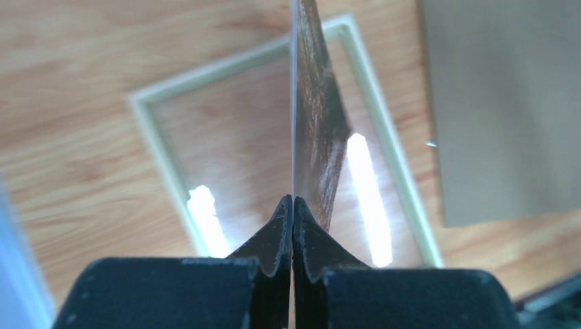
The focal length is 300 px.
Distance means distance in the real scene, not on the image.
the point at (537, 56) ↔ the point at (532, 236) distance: 30 centimetres
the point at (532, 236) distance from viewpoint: 52 centimetres
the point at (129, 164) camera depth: 42 centimetres
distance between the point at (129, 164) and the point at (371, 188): 36 centimetres
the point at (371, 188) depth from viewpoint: 47 centimetres
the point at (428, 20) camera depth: 46 centimetres
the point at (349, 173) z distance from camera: 46 centimetres
